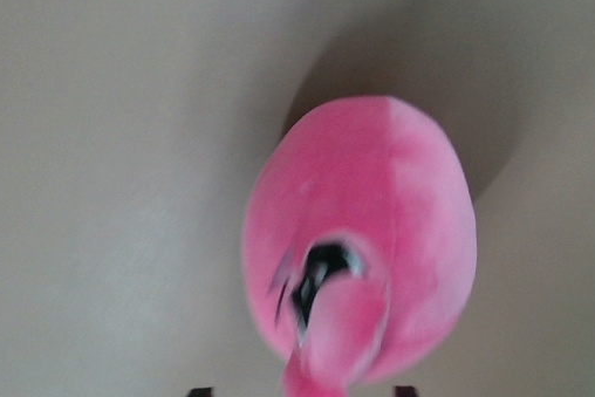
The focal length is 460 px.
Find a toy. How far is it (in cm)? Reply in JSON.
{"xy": [360, 232], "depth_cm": 20.5}
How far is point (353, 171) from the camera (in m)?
0.224
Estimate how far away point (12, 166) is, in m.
0.333
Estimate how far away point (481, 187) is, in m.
0.353
